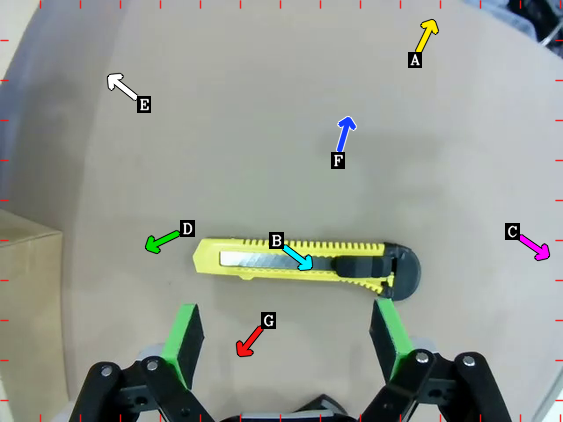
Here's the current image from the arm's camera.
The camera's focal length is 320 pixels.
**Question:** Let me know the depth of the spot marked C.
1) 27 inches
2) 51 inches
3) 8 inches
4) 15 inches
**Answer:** 3

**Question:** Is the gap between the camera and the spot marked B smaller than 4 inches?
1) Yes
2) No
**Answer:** 2

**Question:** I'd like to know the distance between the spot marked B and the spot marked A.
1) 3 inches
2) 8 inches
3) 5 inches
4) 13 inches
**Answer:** 2

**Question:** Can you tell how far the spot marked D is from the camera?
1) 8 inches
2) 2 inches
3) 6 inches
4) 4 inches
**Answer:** 1

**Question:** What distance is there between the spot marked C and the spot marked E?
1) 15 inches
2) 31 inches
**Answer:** 1

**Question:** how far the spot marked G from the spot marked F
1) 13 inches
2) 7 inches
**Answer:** 2

